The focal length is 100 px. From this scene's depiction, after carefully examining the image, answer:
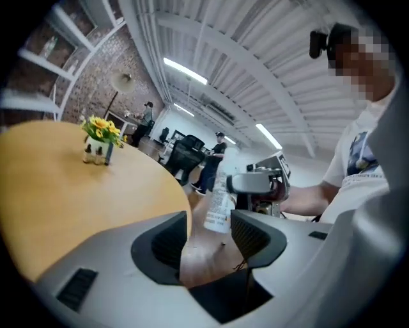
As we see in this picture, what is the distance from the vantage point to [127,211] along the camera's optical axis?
0.236 metres

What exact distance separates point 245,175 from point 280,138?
158.61 inches

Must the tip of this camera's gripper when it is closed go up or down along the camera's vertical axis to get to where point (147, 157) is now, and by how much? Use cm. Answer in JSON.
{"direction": "up", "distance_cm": 8.6}

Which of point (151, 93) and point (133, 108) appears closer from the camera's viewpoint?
point (133, 108)

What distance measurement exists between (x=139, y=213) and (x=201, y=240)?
140.7cm

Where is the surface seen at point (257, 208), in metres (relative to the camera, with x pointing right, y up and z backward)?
(0.095, -0.088, -0.159)

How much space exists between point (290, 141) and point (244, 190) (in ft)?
13.016

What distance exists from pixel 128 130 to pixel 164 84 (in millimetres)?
2323

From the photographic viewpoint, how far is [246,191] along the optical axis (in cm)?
12.4

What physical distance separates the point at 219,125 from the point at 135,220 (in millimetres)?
5077

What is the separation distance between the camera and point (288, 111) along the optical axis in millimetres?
1558

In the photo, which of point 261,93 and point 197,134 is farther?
point 197,134

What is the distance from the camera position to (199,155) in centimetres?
138.8

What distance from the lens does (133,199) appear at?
299mm

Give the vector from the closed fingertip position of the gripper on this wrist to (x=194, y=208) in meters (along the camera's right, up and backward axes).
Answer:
(-0.259, -0.955, -1.808)

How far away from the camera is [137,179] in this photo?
417 mm

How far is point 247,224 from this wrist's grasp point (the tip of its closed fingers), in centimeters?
5.1

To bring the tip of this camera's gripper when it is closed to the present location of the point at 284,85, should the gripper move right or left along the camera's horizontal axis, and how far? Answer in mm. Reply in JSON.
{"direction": "right", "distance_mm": 1366}

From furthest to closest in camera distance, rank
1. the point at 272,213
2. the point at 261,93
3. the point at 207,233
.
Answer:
the point at 261,93 > the point at 207,233 > the point at 272,213

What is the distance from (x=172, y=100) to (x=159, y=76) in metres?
2.006

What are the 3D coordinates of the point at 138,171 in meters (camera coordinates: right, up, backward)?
(-0.389, -0.060, -0.490)

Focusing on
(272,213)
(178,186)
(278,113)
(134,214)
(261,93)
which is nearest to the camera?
(272,213)

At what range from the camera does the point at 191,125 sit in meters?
4.862

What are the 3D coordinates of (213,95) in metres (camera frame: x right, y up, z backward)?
(0.213, 2.105, -2.734)

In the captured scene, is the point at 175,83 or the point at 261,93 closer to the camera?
the point at 261,93

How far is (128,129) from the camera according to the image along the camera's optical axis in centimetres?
311.6

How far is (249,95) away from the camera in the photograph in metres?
2.172
